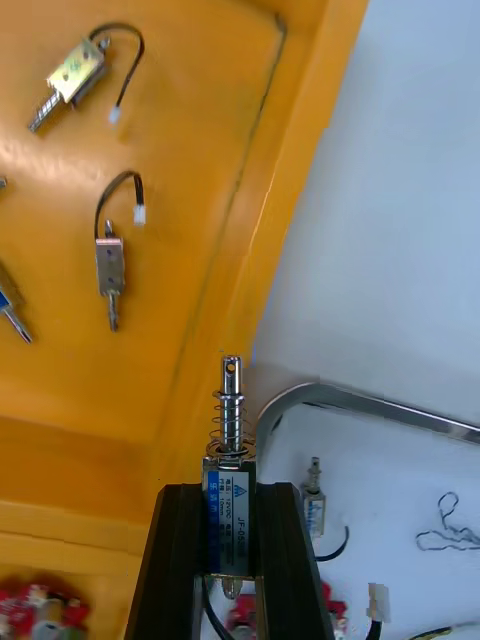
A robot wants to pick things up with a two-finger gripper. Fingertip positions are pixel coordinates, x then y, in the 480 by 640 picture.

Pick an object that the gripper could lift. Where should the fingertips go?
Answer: [[79, 286], [146, 284]]

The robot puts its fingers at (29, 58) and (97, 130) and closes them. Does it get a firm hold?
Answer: Yes

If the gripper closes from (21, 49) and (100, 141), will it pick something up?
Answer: Yes

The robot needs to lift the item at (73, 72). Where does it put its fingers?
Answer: [[38, 67], [93, 120]]

